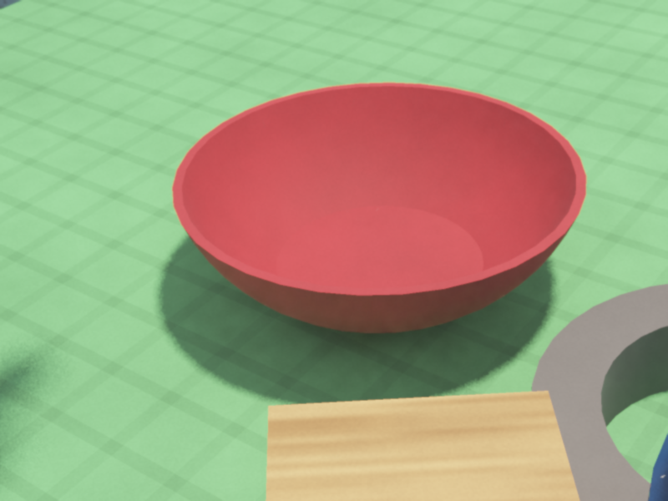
> Determine whether the bowl at (x=379, y=203) is positioned farther from the camera than pixel (x=518, y=48). (Y/N)
N.
> Determine whether pixel (x=350, y=284) is positioned farther from the camera than pixel (x=159, y=70). (Y/N)
N.
> Determine whether pixel (x=396, y=295) is positioned farther from the camera than pixel (x=444, y=271). (Y/N)
N.
> Determine whether pixel (x=201, y=10) is positioned farther from the camera than pixel (x=218, y=257). (Y/N)
Y.
